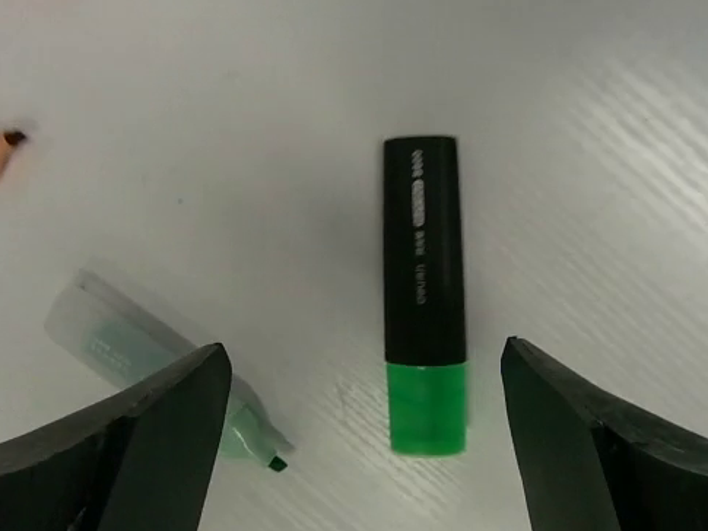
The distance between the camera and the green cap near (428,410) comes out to 187 mm.
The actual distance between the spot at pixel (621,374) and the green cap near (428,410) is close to 66 mm.
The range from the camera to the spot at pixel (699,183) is 173 mm.
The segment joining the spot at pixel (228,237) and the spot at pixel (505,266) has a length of 96 mm.
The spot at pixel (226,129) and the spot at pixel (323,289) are 64 mm apart.
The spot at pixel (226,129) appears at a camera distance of 199 mm.
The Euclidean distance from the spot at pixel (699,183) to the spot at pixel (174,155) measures 173 mm.
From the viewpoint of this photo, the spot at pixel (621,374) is 186 mm away.
